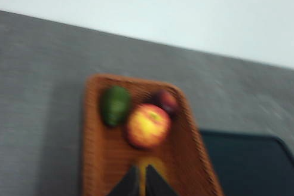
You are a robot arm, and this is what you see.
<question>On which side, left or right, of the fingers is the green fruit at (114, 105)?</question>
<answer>left</answer>
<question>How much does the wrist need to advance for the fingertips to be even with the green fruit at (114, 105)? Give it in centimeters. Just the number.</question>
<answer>32.9</answer>
